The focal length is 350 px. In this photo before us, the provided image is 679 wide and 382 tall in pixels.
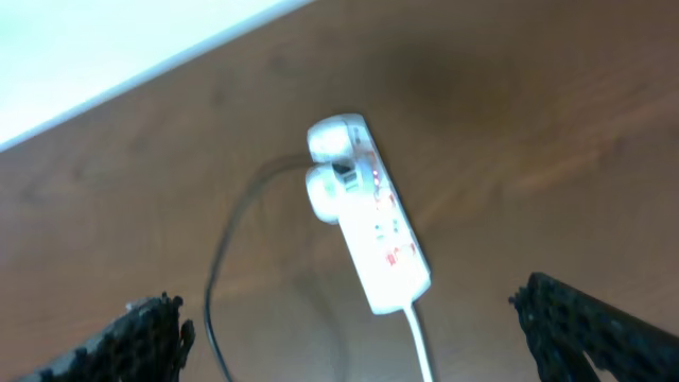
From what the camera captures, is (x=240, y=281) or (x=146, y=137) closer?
(x=240, y=281)

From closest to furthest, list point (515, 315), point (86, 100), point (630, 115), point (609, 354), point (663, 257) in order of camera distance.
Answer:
point (609, 354), point (515, 315), point (663, 257), point (630, 115), point (86, 100)

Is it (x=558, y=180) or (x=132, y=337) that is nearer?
(x=132, y=337)

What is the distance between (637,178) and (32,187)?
78.1 cm

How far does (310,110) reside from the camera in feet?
1.444

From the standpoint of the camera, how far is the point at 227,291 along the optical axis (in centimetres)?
40.7

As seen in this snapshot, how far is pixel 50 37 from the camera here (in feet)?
1.364

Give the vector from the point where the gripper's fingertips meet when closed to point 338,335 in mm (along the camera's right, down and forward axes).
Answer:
(3, 121, 272)

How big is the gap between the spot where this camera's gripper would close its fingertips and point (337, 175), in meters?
0.257

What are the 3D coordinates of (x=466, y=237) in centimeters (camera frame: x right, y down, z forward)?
(13.9, 5.1, 36.7)

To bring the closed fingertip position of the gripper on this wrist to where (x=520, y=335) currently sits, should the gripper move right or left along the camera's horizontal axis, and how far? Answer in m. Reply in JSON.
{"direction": "right", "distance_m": 0.046}

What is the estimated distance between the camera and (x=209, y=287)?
1.357ft

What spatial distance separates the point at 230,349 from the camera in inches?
15.33

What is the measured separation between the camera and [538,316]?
79 millimetres

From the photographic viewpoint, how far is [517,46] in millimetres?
403

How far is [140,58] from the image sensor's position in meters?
0.488

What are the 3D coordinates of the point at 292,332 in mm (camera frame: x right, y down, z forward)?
(-49, 158, 379)

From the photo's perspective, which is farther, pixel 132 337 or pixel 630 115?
pixel 630 115

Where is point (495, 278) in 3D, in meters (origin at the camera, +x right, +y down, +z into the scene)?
(0.163, 0.091, 0.350)

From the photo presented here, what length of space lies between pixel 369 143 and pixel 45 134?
0.520m

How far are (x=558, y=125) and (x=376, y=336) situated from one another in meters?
0.302

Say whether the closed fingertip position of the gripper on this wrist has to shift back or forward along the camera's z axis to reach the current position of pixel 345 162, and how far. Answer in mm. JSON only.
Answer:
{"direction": "forward", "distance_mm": 281}

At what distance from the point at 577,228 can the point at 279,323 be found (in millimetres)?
329

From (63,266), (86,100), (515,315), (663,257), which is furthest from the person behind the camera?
(86,100)

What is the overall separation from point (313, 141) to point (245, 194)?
11.3 cm

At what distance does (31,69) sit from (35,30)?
0.232 feet

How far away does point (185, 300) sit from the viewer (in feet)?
1.366
